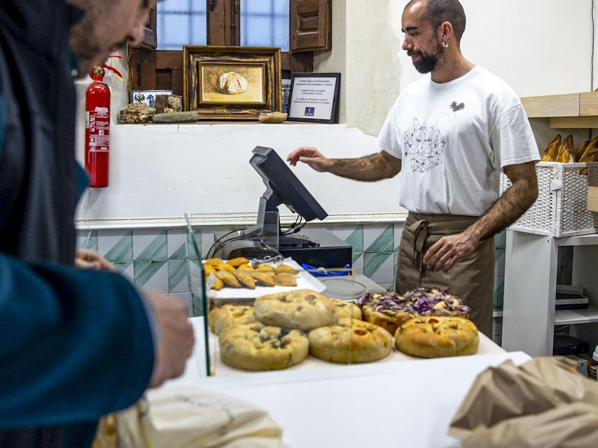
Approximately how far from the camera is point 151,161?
3219 millimetres

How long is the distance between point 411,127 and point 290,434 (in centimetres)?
200

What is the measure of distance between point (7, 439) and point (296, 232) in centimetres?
194

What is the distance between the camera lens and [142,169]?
3215mm

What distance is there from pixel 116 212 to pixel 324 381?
2.29 metres

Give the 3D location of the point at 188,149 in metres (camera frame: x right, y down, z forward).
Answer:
(-0.53, -0.35, 3.26)

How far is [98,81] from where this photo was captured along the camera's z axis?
3.07 meters

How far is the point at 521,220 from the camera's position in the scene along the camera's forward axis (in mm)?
3348

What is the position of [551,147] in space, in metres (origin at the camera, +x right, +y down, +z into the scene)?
(1.26, -0.38, 3.41)

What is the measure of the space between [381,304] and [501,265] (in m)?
2.12

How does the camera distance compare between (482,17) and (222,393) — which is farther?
(482,17)

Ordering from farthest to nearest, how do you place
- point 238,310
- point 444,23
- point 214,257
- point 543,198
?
point 543,198, point 444,23, point 214,257, point 238,310

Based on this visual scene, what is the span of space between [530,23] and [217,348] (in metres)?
2.93

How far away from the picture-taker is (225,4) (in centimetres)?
366

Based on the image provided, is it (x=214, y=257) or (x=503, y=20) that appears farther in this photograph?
(x=503, y=20)

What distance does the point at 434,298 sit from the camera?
176 cm

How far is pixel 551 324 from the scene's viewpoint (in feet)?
10.6

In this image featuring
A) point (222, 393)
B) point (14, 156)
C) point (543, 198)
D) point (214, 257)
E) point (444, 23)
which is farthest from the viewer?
point (543, 198)

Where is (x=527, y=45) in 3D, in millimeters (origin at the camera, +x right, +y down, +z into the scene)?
(1185, -925, 3545)

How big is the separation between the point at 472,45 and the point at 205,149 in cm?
145

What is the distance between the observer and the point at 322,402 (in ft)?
3.39

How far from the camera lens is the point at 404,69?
3387 millimetres
